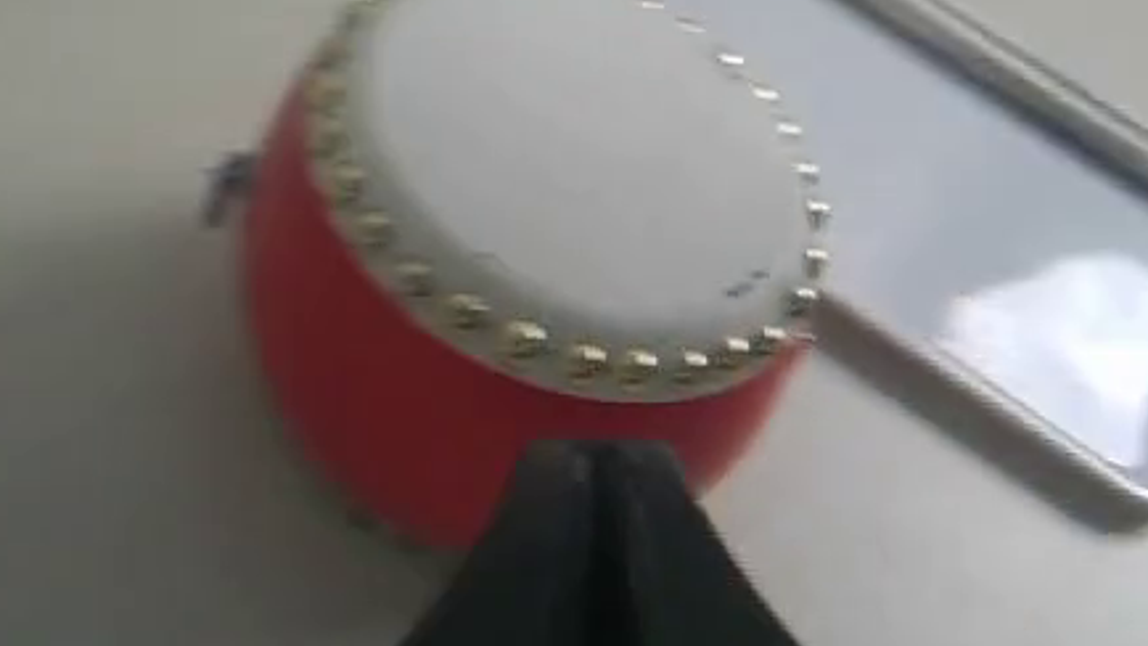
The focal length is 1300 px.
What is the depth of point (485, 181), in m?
0.278
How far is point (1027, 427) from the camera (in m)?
0.435
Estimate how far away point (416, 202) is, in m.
0.270
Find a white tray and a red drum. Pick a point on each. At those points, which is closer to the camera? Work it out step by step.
White tray: pixel (1027, 242), depth ≈ 50.2 cm
Red drum: pixel (533, 223), depth ≈ 27.6 cm
Depths: 27.6 < 50.2
Closer: red drum
